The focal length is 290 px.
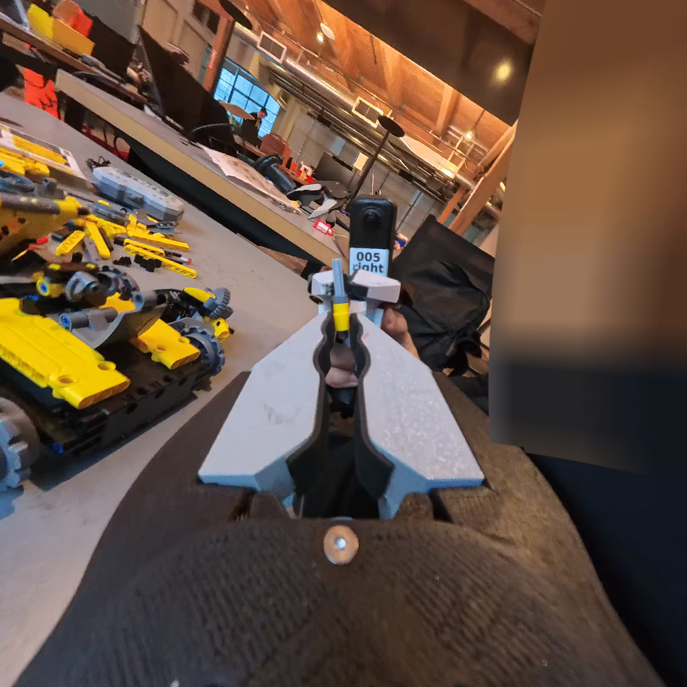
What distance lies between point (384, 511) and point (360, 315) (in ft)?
0.324

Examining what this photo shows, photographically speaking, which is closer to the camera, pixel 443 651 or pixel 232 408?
pixel 443 651

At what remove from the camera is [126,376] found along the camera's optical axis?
0.150 meters

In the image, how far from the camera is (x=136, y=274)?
287 mm

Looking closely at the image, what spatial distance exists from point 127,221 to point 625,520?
0.489m

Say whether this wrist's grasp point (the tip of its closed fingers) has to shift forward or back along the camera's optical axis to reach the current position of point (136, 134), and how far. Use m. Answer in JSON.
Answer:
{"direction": "forward", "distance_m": 0.418}

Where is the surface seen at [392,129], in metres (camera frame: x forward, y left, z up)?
(3.697, -0.626, 2.742)

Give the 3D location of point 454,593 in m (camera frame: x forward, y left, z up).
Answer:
(0.044, -0.017, -0.038)

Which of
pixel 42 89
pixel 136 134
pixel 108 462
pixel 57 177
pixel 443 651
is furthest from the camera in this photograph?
pixel 42 89

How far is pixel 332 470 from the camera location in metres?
0.208

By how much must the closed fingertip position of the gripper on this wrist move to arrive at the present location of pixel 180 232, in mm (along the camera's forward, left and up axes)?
(288, 249, 155)

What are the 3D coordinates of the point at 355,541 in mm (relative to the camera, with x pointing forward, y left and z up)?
(51, -2, -35)

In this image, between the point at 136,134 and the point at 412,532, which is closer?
the point at 412,532

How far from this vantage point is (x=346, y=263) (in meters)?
0.564

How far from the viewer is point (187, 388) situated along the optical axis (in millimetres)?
182

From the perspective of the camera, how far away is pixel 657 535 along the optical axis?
10.2 cm

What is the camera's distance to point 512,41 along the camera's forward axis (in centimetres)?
296.5

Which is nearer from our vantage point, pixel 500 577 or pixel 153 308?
pixel 500 577

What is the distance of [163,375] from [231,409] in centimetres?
11.0

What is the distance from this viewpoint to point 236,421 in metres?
0.077

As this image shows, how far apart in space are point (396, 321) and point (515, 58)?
4.406 m

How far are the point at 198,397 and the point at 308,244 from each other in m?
0.437

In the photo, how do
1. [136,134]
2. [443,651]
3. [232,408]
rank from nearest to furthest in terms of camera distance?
[443,651]
[232,408]
[136,134]

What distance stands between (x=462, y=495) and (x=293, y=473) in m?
0.038

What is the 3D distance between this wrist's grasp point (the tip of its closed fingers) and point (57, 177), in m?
0.466

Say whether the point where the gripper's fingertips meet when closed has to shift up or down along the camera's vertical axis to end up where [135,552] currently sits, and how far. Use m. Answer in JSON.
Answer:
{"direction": "down", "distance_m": 0.053}

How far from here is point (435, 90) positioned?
4607 mm
